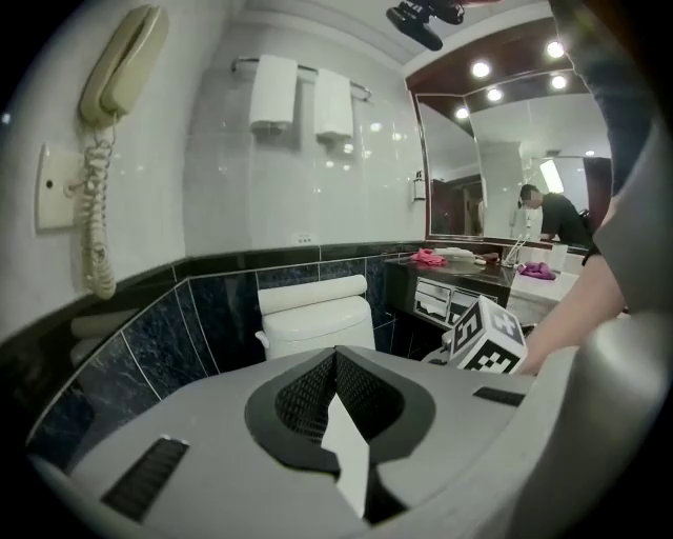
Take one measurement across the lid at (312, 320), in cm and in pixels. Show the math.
True size ≈ 33.7 cm
Endpoints: (265, 331), (369, 308)
Size in pixels = √((369 − 265)² + (331 − 308)²) = 107 px
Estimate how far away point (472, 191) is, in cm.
75.9
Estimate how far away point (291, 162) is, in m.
0.492
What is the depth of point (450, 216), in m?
0.835
